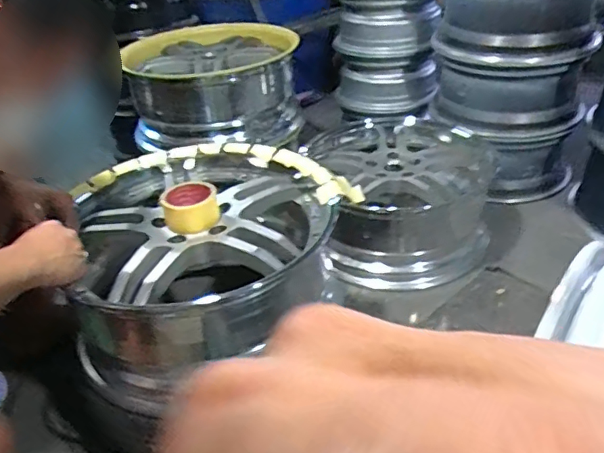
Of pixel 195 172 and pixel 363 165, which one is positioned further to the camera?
pixel 363 165

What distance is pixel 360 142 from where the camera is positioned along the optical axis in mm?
1396

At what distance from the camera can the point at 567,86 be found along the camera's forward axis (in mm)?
1356

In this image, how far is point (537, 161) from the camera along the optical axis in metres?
1.430

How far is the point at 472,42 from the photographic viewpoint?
1.376 m

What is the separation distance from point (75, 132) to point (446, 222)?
95.5 centimetres

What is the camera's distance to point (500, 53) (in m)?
1.359

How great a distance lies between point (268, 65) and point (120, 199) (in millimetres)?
574

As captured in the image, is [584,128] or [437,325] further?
[584,128]

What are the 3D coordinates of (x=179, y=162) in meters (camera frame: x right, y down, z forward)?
(-0.251, -0.131, 1.089)

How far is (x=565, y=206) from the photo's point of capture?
1.439 meters

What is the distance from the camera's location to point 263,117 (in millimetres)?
1440

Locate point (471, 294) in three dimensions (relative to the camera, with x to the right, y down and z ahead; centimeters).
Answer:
(37.1, 14.8, 115.9)

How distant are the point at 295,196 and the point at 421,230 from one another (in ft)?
1.286

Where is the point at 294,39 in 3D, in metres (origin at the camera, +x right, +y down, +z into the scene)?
(-0.020, -0.502, 1.423)

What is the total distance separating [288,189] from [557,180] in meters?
0.912

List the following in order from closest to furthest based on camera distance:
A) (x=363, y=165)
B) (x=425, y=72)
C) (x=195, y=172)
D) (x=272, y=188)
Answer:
(x=272, y=188), (x=195, y=172), (x=363, y=165), (x=425, y=72)

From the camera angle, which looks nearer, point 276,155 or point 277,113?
point 276,155

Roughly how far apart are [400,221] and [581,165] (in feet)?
1.885

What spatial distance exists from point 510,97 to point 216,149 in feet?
2.663

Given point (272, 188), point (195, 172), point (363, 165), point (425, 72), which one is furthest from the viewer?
point (425, 72)

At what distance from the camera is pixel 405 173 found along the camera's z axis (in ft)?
4.177

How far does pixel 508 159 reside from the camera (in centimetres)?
143.1
